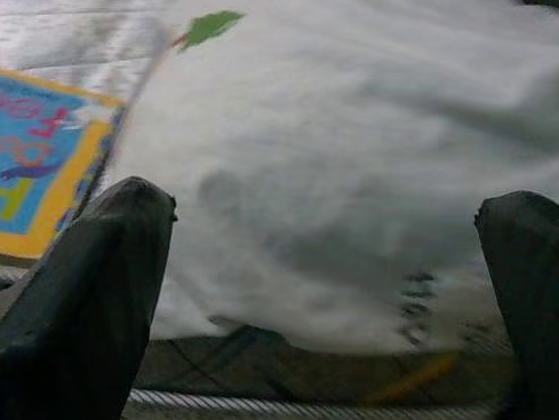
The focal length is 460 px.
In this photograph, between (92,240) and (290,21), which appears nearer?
(92,240)

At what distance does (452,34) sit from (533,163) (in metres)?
0.081

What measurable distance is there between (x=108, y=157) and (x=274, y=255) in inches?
7.81

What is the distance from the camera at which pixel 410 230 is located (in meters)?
0.242

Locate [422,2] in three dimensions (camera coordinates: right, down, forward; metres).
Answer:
(0.087, -0.126, 0.277)

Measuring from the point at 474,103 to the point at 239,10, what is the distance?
161 millimetres

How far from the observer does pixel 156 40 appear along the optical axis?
1.779 ft

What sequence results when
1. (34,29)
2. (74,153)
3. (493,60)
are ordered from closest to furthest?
(493,60) < (74,153) < (34,29)

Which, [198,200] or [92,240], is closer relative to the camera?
[92,240]

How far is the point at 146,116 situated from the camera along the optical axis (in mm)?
280

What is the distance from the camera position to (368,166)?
0.235 m

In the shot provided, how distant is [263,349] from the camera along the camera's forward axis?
30.1cm

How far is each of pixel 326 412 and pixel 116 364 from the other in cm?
29.2

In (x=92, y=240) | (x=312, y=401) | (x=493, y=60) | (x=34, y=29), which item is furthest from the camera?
(x=34, y=29)

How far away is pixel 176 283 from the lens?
26.5 cm

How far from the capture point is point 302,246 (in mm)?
249

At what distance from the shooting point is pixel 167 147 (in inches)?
10.24

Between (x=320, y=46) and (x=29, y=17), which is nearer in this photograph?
(x=320, y=46)

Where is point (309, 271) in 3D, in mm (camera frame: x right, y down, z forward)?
(16, 33, 256)

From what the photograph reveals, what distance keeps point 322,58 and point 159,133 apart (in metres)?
0.101

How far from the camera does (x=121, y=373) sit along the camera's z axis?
0.075m

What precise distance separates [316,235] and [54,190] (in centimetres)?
20.3

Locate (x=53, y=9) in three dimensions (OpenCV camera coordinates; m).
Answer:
(-0.257, -0.227, 0.528)
